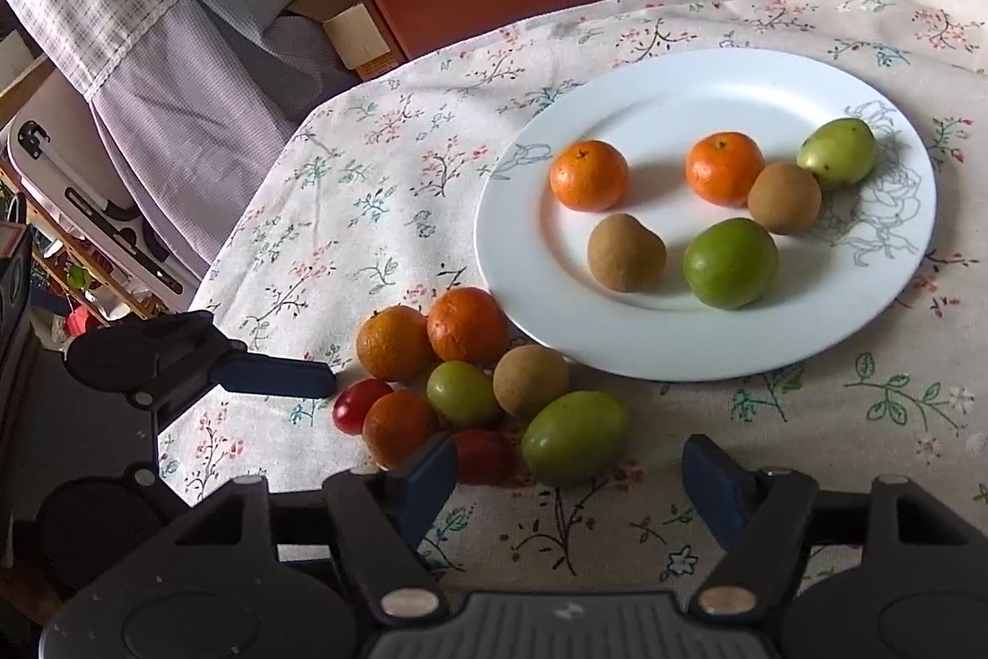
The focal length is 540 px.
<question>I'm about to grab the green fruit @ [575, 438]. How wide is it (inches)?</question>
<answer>1.4 in wide.</answer>
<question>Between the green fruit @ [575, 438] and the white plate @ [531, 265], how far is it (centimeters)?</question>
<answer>I get 8.7 cm.</answer>
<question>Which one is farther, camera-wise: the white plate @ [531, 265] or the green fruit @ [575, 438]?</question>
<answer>The more distant is the white plate.</answer>
